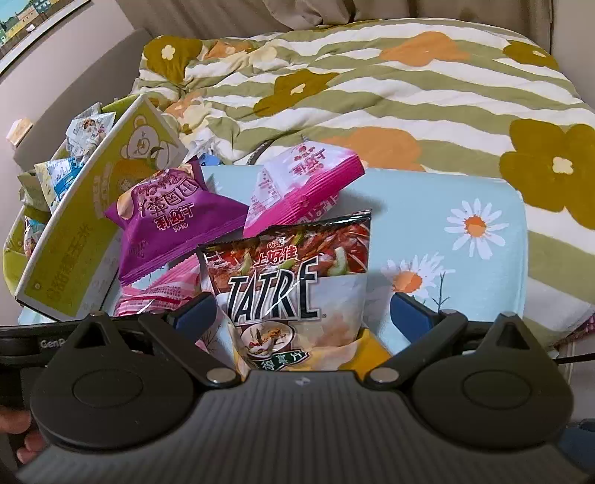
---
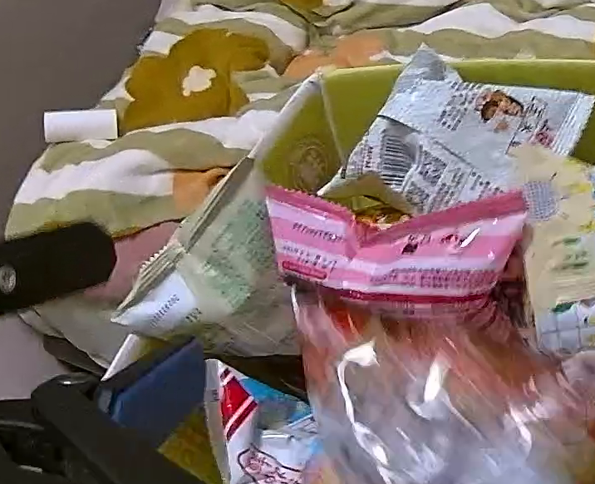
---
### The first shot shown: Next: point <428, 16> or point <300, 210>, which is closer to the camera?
Point <300, 210>, by the look of it.

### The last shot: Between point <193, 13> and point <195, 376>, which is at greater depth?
Point <193, 13>.

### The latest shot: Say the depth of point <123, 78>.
115 cm, roughly.

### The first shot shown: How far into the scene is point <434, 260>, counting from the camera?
Looks like 19 cm.

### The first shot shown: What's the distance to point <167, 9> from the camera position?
Close to 105 cm.

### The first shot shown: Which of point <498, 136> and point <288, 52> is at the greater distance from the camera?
Point <288, 52>, by depth.

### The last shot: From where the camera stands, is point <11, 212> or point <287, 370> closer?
point <287, 370>

